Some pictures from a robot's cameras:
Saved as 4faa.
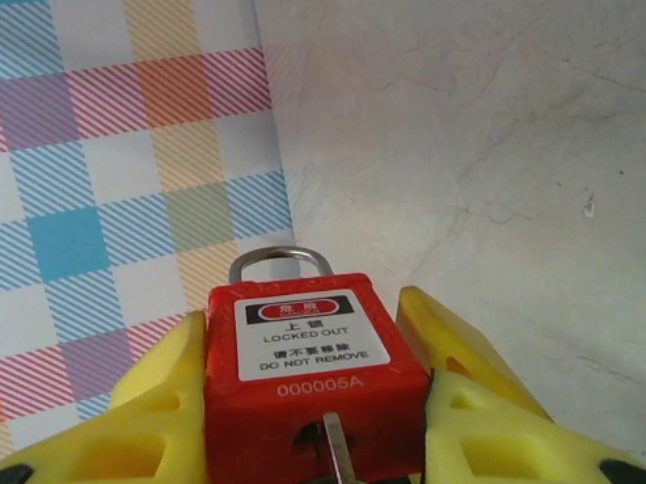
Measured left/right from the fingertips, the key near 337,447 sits 0.4 centimeters to the right.
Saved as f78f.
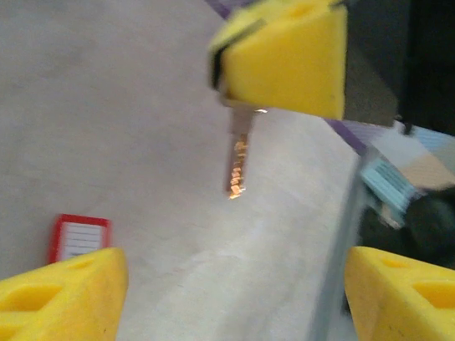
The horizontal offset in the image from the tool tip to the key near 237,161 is 0.1 centimeters to the right.
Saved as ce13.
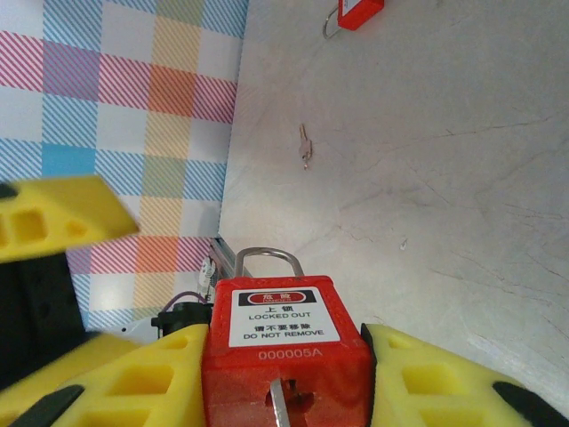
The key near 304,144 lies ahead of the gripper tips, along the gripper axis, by 36.3 centimeters.
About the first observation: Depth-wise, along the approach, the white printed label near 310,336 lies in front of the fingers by 0.7 centimeters.
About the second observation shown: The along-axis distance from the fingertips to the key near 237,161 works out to 3.3 centimeters.
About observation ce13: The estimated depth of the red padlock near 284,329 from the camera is 8.6 centimeters.
